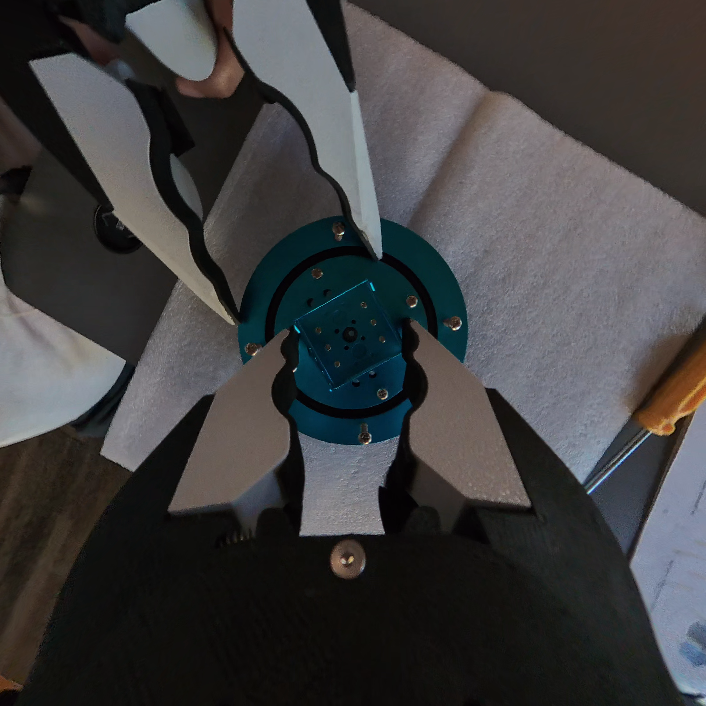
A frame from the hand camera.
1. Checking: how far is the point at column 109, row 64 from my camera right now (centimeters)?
Somewhere near 10.3 cm.
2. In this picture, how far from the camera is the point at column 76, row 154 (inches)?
About 3.9 in.
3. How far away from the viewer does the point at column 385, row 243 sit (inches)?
The depth is 5.9 in.
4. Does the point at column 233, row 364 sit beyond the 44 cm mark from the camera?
No
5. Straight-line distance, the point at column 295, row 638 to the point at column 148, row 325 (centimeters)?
Straight line: 20.1 cm.
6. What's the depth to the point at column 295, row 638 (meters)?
Depth: 0.042 m.
